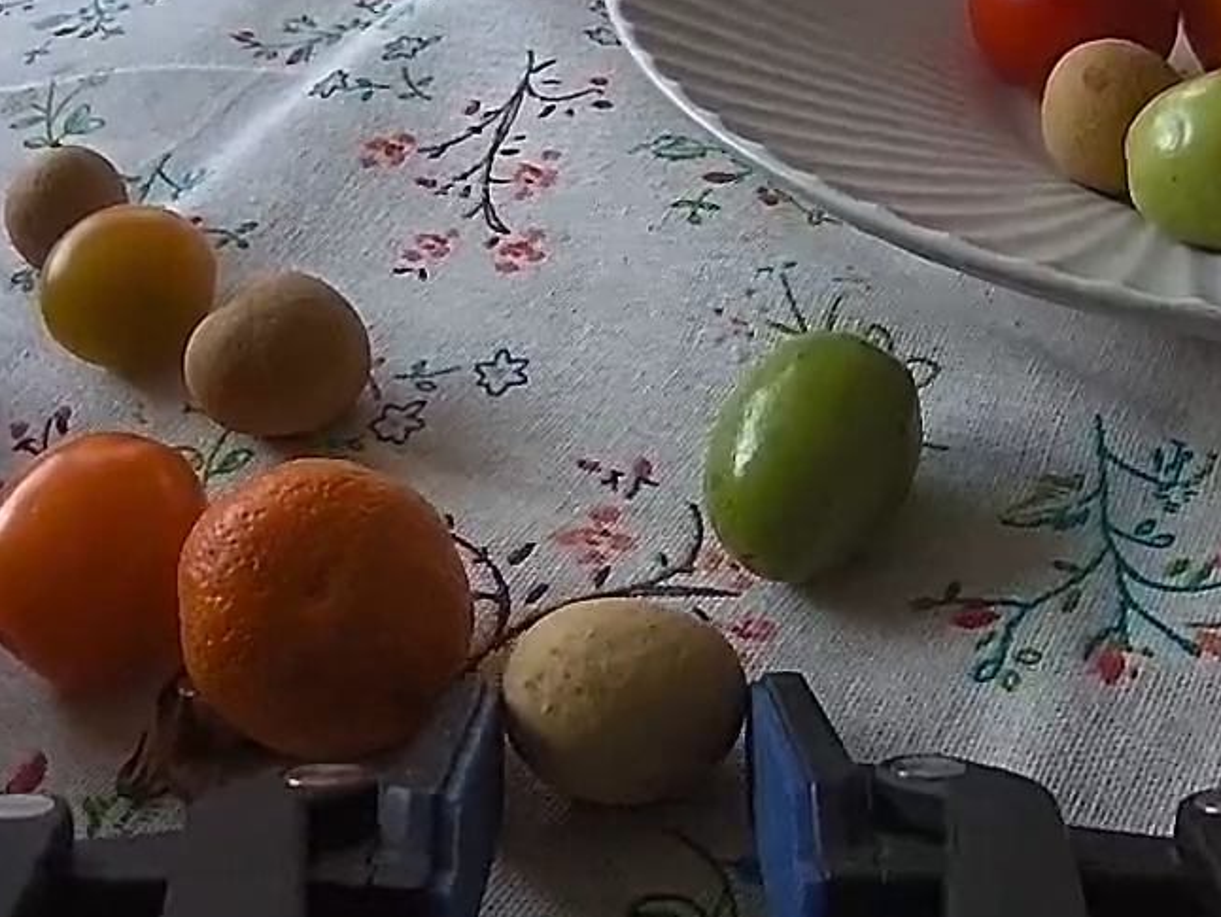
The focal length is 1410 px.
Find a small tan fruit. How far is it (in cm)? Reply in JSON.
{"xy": [622, 700], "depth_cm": 13.7}
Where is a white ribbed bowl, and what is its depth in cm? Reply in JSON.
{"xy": [819, 6], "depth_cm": 24.5}
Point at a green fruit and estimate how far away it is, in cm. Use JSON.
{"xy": [809, 456], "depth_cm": 17.2}
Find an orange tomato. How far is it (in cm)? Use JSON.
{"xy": [87, 558], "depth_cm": 17.2}
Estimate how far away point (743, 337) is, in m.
0.22
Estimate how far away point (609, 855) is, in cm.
15.5
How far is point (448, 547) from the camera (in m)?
0.17
